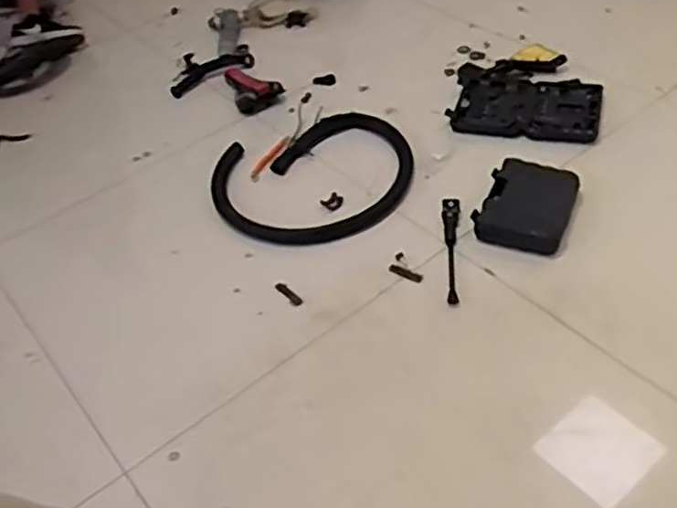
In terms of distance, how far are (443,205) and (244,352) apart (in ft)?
1.843

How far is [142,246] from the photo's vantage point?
5.376ft

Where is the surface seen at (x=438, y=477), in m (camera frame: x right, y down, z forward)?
(0.164, 0.364, 1.195)

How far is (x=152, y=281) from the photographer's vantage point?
157.8 centimetres

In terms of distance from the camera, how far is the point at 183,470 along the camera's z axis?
4.071 ft

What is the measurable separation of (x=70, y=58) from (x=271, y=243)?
1.002 meters

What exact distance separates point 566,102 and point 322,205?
73.8 centimetres

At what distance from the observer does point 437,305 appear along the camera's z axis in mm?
1483

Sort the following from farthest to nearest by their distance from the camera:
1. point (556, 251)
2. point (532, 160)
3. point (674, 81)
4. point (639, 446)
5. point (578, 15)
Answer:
point (578, 15) > point (674, 81) > point (532, 160) > point (556, 251) > point (639, 446)

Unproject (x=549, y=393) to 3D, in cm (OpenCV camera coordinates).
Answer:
(36.8, 24.3, 126.5)

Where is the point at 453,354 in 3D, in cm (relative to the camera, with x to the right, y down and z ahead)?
(21.9, 19.1, 138.1)

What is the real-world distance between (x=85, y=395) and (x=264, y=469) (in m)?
0.386

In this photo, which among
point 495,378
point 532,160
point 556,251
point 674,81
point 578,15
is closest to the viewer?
point 495,378

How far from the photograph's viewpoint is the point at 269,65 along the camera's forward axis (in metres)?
2.228

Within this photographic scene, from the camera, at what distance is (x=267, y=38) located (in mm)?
2317

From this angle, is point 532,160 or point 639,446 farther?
point 532,160

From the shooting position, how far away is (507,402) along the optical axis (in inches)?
50.31

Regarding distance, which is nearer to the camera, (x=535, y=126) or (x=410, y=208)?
(x=410, y=208)

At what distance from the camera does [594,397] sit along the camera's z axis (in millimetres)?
1237

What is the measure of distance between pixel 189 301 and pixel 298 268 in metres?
0.239

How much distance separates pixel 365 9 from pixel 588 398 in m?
1.668

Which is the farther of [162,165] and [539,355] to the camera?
[162,165]

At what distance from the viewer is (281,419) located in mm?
1309
